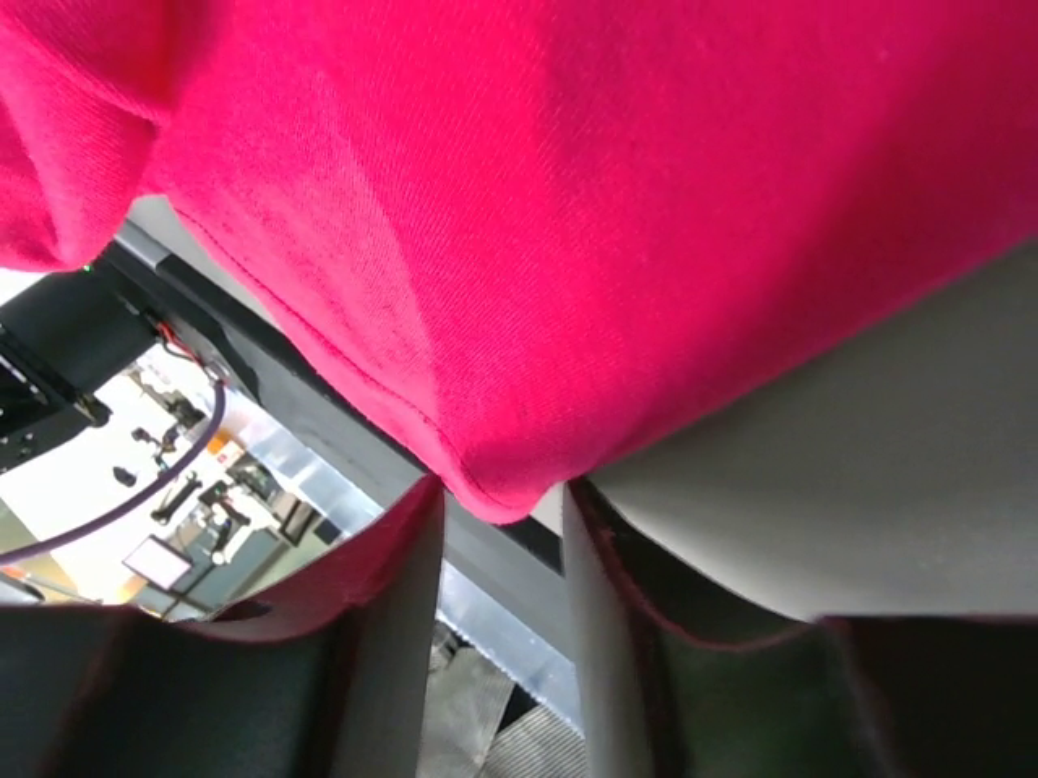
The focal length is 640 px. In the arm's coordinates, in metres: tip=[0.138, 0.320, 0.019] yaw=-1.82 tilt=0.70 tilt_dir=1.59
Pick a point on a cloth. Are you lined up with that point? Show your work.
Cloth: at (545, 227)
Where the gripper would land, going straight down: (503, 480)
Offset right in the picture ≈ 0.002 m
Offset up in the picture ≈ 0.077 m
Picture right, in the arm's axes = (cos(yaw), sin(yaw)) = (cos(-1.82), sin(-1.82)) = (-0.247, -0.969)
Picture up, in the arm's axes = (-sin(yaw), cos(yaw)) = (0.969, -0.247)
Move = offset right × picture right + offset up × picture up = 0.002 × (-0.247, -0.969) + 0.077 × (0.969, -0.247) = (0.074, -0.021) m
Goal = tip + move = (0.138, 0.320) + (0.074, -0.021) = (0.212, 0.299) m
Distance to move = √(0.074² + (-0.021)²) = 0.077 m
Lined up (within 0.02 m)? 0.077 ≥ 0.02, so no
